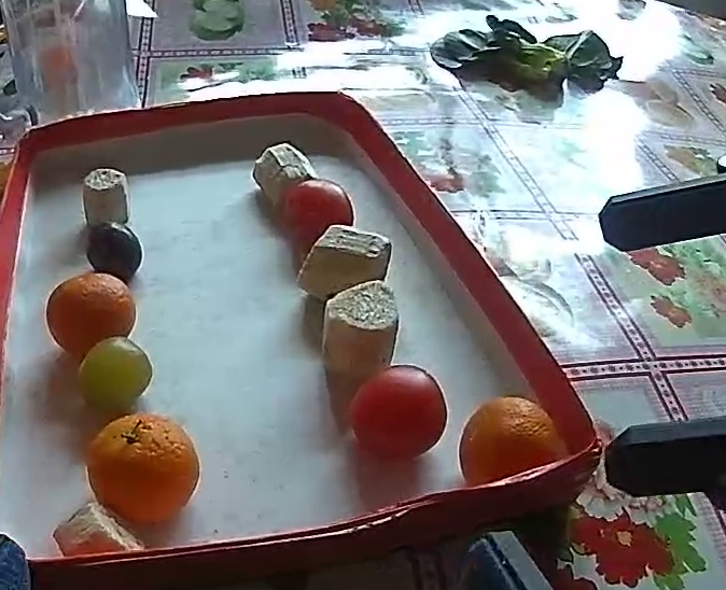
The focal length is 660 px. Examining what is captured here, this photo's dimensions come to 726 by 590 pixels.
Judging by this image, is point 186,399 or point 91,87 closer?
point 186,399

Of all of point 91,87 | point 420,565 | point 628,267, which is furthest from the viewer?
point 91,87

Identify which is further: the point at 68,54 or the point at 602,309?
the point at 68,54

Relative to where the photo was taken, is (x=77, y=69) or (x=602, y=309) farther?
(x=77, y=69)

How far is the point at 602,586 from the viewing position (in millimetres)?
196

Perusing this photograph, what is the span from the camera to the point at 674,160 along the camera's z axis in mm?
461

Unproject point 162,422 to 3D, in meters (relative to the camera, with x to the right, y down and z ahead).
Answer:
(-0.062, 0.039, 0.197)

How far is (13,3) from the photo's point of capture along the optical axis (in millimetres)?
323

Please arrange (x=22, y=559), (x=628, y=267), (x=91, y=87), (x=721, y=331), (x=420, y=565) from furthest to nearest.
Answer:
(x=91, y=87), (x=628, y=267), (x=721, y=331), (x=420, y=565), (x=22, y=559)

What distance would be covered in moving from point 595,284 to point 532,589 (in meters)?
0.252

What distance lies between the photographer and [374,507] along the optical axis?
0.213 meters

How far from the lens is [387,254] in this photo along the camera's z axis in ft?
0.941

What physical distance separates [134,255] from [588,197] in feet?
0.892

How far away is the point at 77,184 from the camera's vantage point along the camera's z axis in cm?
36.1

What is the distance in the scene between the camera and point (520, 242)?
347 millimetres

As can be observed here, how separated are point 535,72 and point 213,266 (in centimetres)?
35.2

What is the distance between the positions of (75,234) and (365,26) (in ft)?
1.169

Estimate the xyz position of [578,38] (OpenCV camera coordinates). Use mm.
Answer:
(212, -245, 578)

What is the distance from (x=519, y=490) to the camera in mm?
194

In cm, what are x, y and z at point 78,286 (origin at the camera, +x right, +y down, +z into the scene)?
(-11.0, -0.5, 24.2)

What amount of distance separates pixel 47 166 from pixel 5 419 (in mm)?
200

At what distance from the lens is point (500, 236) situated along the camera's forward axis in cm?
35.0

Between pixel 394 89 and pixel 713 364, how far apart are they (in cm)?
31.6
